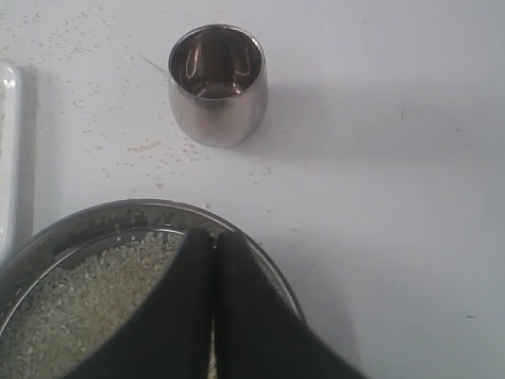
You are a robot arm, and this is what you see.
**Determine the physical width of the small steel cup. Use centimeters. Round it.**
About 7 centimeters, judging by the image.

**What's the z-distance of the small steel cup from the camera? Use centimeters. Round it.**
Depth: 40 centimeters.

